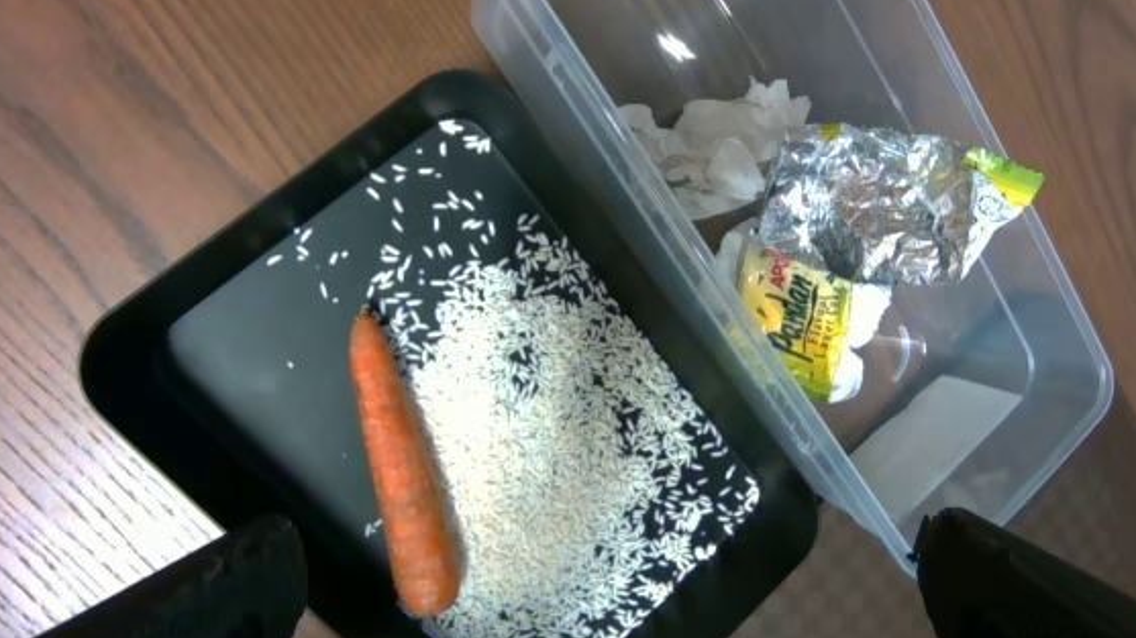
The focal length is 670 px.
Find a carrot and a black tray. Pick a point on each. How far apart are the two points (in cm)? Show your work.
Carrot: pixel (402, 463), depth ≈ 27.2 cm
Black tray: pixel (255, 343), depth ≈ 27.3 cm
Gap in the image plane ≈ 7.9 cm
Depth gap = 27.3 - 27.2 = 0.1 cm
Total distance = √(gap in the image plane² + depth gap²) = √(7.9² + 0.1²) = 7.9 cm
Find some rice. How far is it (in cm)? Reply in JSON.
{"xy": [541, 453], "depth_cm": 31.1}
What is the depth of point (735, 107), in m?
0.310
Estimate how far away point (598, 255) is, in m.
0.311
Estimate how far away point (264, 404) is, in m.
0.276
